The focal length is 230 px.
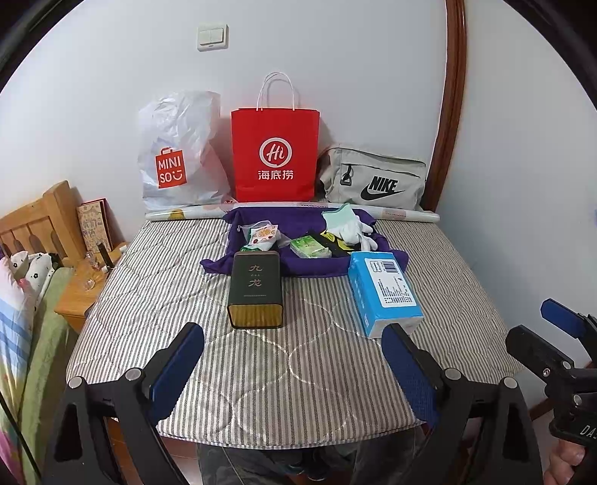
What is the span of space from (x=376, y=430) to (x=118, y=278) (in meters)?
0.559

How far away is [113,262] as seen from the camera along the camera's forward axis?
669 mm

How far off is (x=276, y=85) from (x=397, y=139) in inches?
17.50

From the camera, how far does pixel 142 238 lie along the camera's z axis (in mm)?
514

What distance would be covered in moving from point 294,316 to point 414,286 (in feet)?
0.883

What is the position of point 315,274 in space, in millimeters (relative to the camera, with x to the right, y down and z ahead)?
(32, 62, 448)

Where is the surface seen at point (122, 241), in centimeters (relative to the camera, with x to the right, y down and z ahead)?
(-74.4, -1.9, 78.5)

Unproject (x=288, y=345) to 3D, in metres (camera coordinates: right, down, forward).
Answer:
(-0.015, 0.155, 0.328)

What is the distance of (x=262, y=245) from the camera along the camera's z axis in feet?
1.532

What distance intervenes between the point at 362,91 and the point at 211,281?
2.280ft

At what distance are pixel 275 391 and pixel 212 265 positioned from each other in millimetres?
251

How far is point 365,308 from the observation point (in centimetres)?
34.3

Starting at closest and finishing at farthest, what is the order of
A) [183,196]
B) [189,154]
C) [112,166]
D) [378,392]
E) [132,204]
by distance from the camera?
1. [378,392]
2. [189,154]
3. [183,196]
4. [112,166]
5. [132,204]

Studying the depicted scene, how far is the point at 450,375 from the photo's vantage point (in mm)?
63

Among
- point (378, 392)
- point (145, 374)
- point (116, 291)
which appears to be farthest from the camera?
point (116, 291)

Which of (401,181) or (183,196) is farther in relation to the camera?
(401,181)

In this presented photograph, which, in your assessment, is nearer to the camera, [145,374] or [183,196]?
[145,374]

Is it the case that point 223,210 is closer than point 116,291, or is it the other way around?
point 116,291

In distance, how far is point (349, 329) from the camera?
0.356 metres

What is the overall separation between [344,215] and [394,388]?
1.206 ft

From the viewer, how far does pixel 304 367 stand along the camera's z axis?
0.300 m

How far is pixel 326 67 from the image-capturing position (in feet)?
1.829

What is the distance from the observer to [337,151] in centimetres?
63.7
